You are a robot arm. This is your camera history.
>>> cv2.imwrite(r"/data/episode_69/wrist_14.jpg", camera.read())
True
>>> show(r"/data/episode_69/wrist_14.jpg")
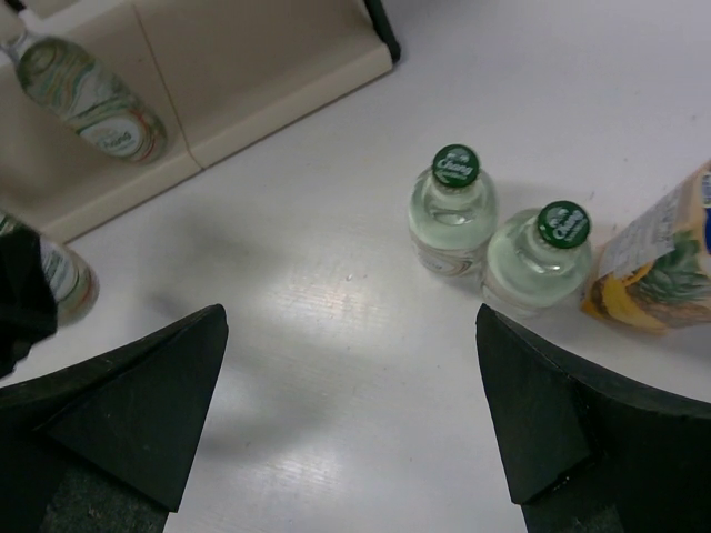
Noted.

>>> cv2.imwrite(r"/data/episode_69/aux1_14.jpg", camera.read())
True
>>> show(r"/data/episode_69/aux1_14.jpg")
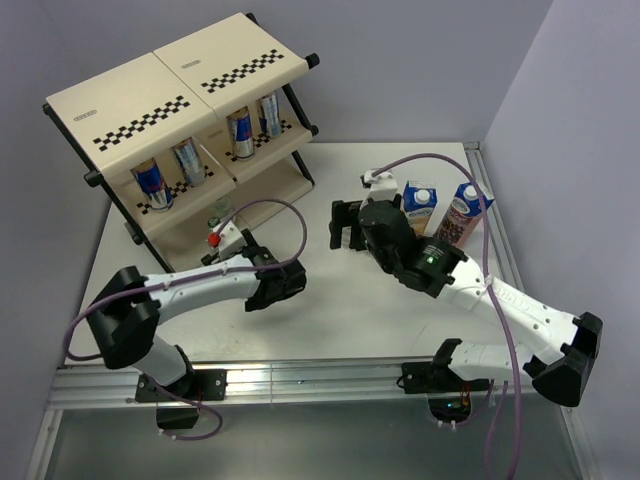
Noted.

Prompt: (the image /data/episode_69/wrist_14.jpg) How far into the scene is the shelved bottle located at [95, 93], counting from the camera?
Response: 364 millimeters

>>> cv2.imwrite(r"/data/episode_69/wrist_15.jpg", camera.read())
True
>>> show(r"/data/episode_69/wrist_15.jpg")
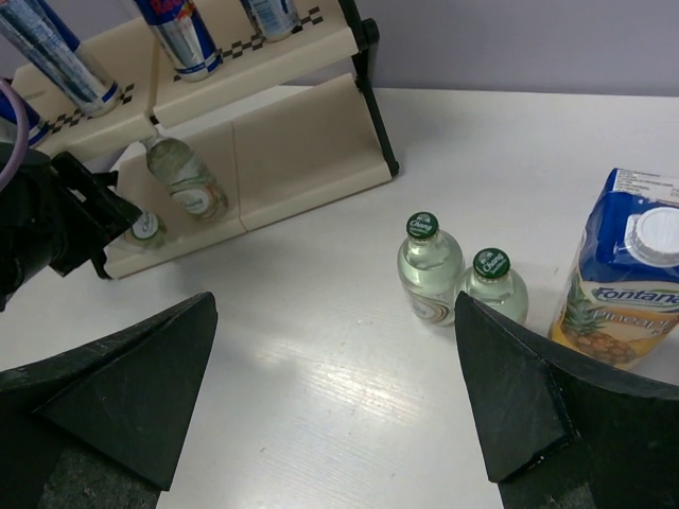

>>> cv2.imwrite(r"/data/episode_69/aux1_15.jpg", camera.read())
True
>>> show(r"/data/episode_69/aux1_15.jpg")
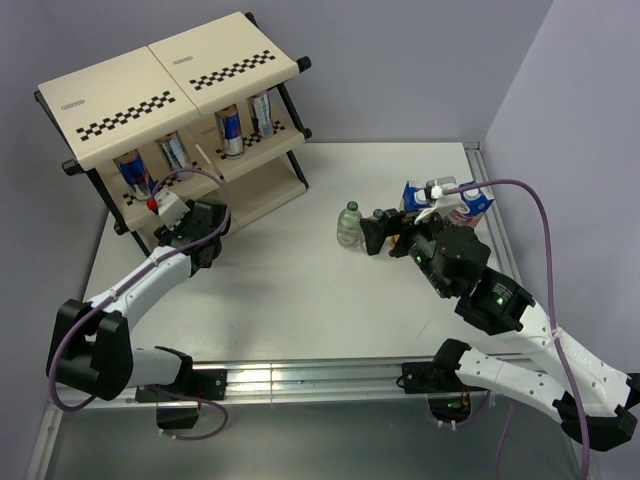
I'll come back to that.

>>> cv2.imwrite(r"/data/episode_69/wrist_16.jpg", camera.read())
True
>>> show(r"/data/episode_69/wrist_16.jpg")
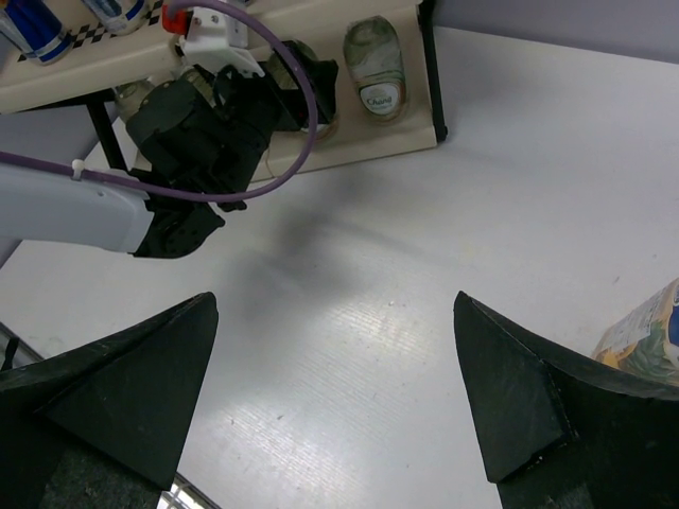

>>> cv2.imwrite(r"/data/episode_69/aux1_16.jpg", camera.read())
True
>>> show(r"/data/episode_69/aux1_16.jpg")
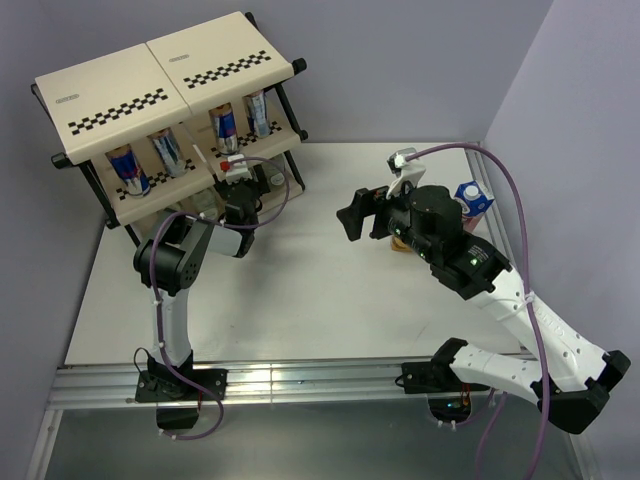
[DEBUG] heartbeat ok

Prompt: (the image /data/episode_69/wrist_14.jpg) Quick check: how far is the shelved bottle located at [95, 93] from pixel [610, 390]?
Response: 428 millimeters

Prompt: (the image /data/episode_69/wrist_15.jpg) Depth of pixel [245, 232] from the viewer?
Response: 629 millimeters

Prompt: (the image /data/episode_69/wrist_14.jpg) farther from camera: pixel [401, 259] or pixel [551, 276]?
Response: pixel [401, 259]

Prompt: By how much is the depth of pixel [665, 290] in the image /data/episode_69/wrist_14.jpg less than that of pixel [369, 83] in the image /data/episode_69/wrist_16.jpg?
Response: 230 millimeters

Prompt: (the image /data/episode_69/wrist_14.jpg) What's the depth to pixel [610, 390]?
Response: 79 millimeters

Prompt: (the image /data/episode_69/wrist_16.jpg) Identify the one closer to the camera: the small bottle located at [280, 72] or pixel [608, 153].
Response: the small bottle located at [280, 72]

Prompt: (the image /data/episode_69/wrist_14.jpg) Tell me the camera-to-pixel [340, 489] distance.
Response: 370 millimeters

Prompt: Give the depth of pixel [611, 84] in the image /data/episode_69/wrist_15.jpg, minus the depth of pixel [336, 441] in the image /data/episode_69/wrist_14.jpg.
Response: 197 millimeters

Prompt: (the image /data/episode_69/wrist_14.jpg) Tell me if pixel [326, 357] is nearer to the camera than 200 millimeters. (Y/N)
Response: N

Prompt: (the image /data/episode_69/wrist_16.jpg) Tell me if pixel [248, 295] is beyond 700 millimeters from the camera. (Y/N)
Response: N

